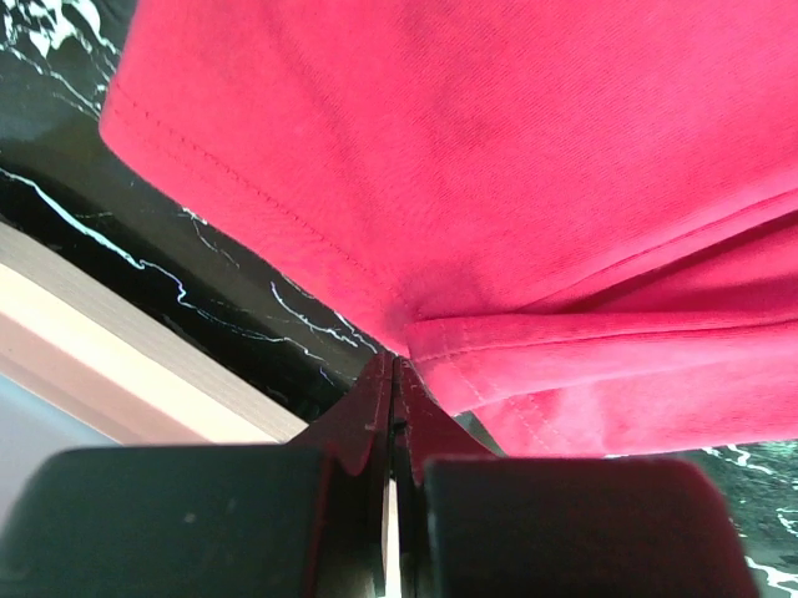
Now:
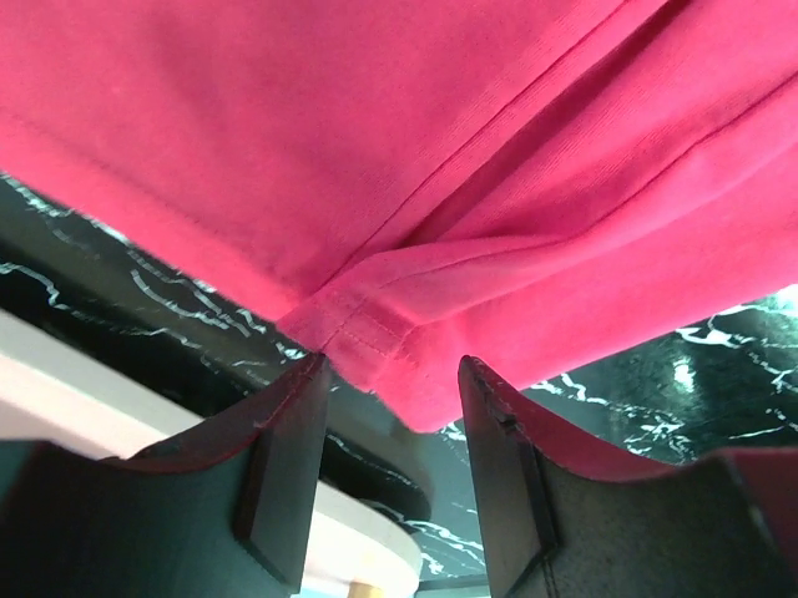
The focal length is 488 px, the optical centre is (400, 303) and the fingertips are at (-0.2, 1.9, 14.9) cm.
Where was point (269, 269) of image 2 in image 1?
[412, 307]
